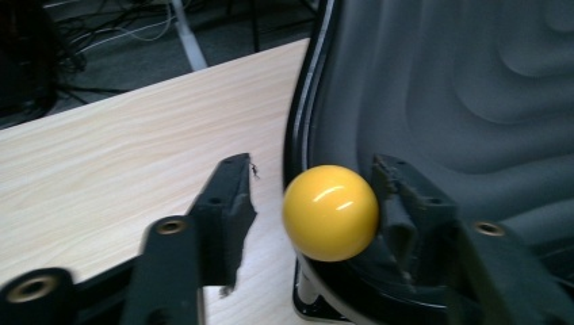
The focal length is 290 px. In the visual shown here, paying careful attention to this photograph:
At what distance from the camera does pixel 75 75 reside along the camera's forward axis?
139.3cm

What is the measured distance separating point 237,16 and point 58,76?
94.3 centimetres

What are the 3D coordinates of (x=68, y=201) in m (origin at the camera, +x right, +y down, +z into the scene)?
(-0.193, 0.034, 0.258)

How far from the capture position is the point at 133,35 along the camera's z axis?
1.58 m

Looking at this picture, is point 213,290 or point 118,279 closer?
point 118,279

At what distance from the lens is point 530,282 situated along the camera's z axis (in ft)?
0.16

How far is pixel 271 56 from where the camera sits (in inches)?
14.96

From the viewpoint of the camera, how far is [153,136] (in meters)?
0.30

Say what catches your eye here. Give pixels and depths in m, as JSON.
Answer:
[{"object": "yellow ball knob", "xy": [330, 211], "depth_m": 0.085}]

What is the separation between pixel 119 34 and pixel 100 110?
1.58m

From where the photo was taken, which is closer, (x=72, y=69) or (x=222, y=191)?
(x=222, y=191)

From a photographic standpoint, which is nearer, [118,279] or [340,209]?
[118,279]

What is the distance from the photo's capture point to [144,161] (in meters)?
0.28

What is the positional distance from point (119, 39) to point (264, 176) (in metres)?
1.70

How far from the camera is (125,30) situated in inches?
63.50

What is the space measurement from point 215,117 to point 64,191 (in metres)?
0.15

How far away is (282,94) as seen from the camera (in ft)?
1.10

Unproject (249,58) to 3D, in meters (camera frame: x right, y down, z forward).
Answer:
(-0.048, -0.134, 0.379)
